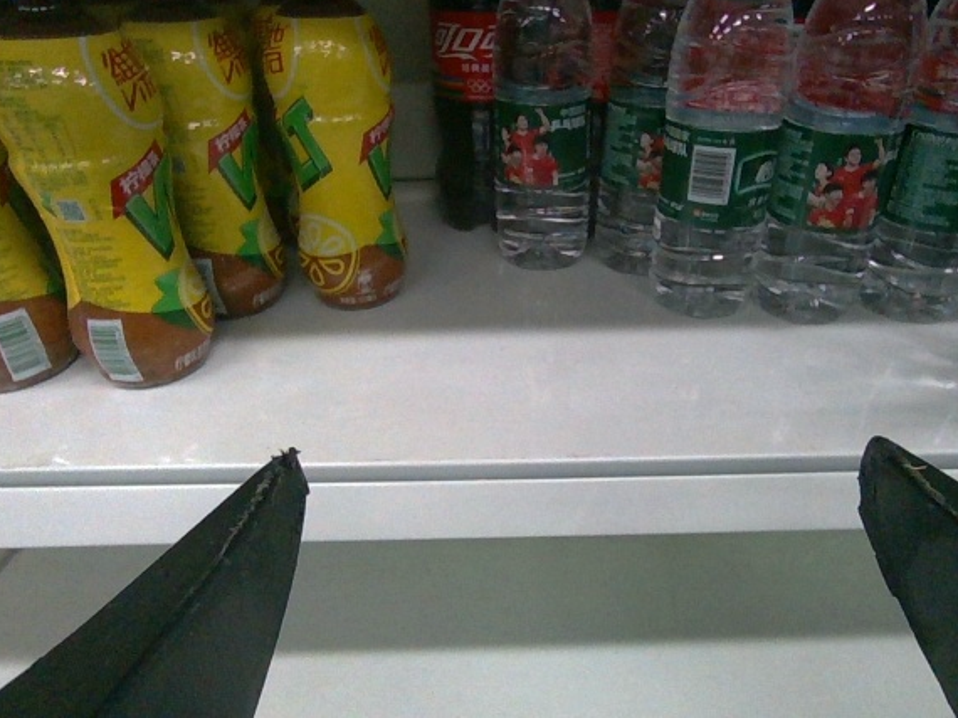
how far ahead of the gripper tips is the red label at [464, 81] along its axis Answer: Roughly 40.1 cm.
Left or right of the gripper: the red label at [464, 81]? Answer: Left!
